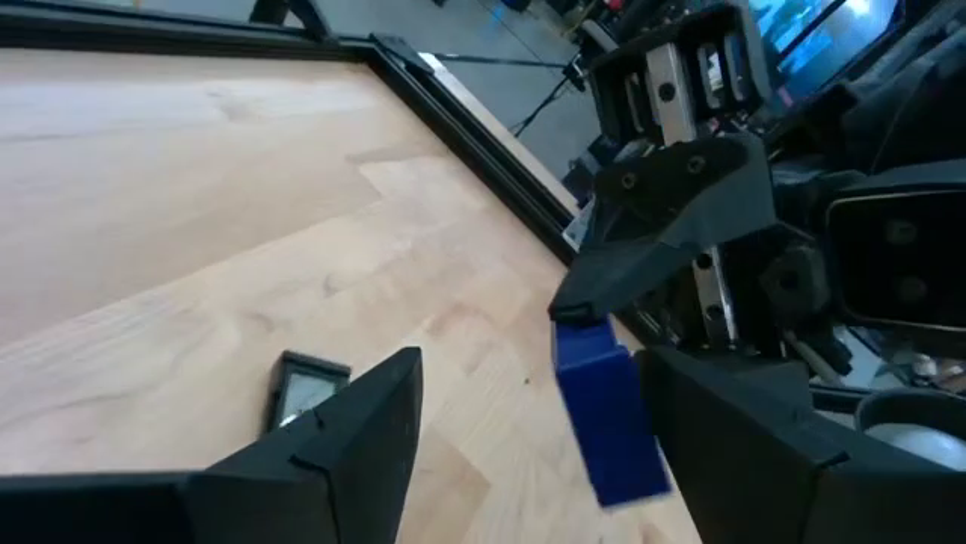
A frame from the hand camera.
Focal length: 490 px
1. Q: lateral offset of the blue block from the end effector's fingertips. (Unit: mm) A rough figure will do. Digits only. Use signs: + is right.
12
